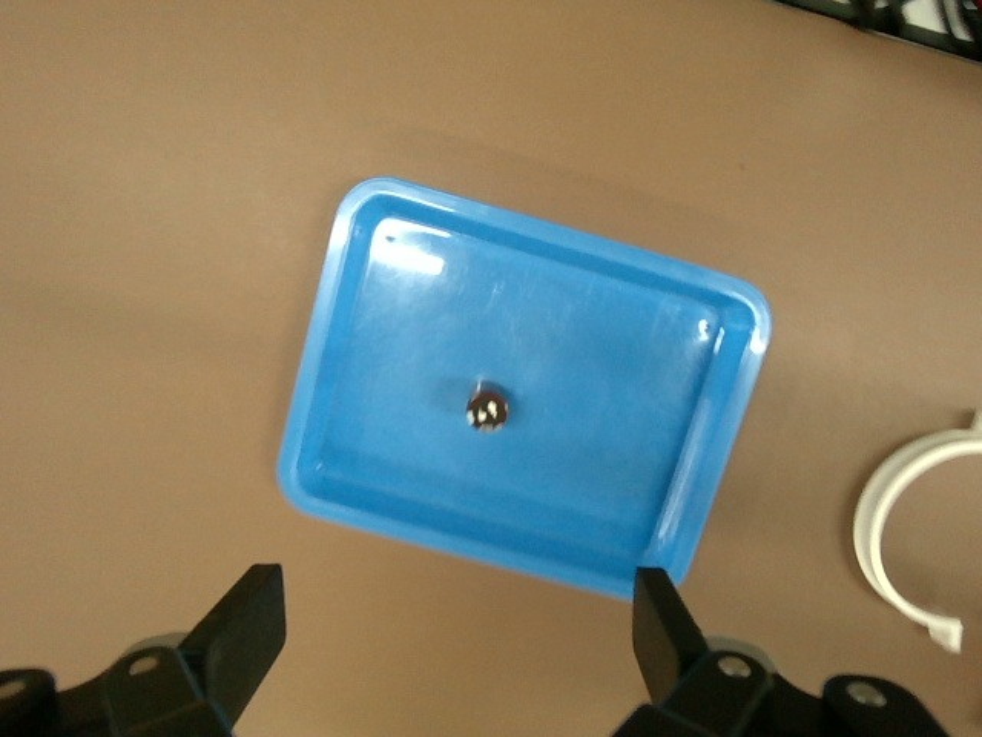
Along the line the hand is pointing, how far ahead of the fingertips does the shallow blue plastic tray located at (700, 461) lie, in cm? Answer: 30.6 centimeters
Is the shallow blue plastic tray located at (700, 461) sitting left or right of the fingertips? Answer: right
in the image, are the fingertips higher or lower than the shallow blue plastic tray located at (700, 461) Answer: lower
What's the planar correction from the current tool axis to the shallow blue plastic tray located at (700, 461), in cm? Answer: right: 17.2 centimeters, down: 3.3 centimeters
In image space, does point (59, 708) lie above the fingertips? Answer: no
